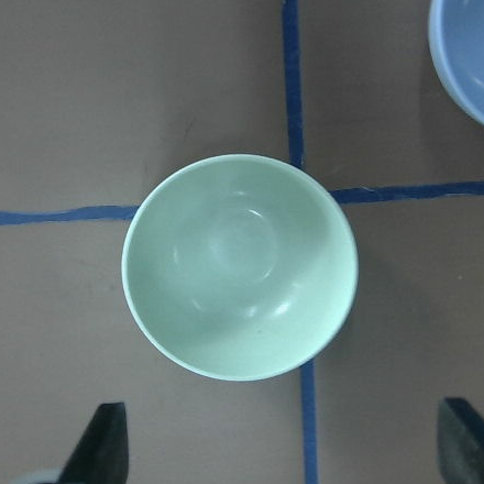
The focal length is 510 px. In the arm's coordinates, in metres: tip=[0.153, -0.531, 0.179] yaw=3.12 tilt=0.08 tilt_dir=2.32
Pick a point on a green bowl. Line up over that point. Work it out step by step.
Green bowl: pixel (240, 264)
Going straight down, the gripper lands at: (243, 266)
Offset right in the picture ≈ -0.002 m
Offset up in the picture ≈ 0.002 m
Picture right, in the arm's axes = (cos(yaw), sin(yaw)) = (cos(3.12), sin(3.12)) = (-1.000, 0.022)
Picture up, in the arm's axes = (-sin(yaw), cos(yaw)) = (-0.022, -1.000)
Move = offset right * picture right + offset up * picture up = -0.002 * (-1.000, 0.022) + 0.002 * (-0.022, -1.000) = (0.002, -0.002) m
Goal = tip + move = (0.153, -0.531) + (0.002, -0.002) = (0.155, -0.533) m
Distance to move = sqrt(0.002^2 + (-0.002)^2) = 0.003 m
Lined up before the move (within 0.02 m)? 0.003 < 0.02, so yes
